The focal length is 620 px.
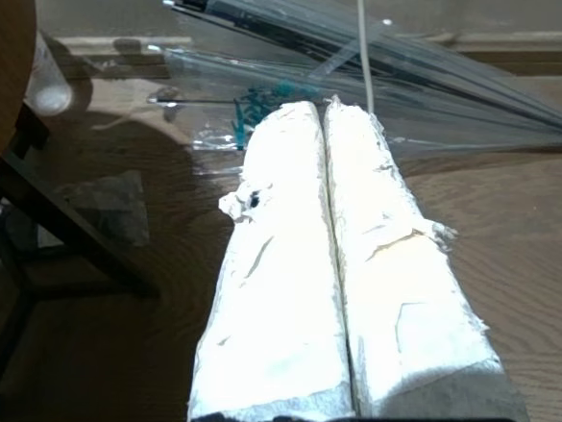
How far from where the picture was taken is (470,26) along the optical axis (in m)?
0.753

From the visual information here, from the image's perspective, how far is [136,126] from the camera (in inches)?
31.99

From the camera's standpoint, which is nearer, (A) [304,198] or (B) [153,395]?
(A) [304,198]

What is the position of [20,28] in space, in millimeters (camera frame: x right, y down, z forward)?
(-153, -107, 351)

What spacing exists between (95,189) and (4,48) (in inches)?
18.44

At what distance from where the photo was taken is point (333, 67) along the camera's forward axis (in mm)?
701

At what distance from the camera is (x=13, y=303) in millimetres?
742

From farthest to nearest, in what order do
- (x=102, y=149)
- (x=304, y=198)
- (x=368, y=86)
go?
(x=102, y=149) > (x=368, y=86) > (x=304, y=198)

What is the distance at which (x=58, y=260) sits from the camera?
744 millimetres

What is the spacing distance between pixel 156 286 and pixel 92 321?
91mm

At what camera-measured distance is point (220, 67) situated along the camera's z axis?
745 millimetres

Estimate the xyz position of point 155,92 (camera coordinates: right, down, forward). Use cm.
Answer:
(-17.2, -16.0, 82.4)

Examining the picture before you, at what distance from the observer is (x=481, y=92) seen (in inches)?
28.45

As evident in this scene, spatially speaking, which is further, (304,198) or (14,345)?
(14,345)

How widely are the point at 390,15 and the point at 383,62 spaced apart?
0.262 ft

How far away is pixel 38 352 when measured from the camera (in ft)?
2.420

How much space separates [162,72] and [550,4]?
49.2 cm

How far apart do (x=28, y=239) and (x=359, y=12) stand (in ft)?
1.572

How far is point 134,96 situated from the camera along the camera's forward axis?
2.705 feet

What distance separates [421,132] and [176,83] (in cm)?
32.8

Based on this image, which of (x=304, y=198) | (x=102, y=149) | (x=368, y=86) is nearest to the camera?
(x=304, y=198)

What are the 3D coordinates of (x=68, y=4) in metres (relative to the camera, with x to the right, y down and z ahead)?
(-0.259, -0.251, 0.727)
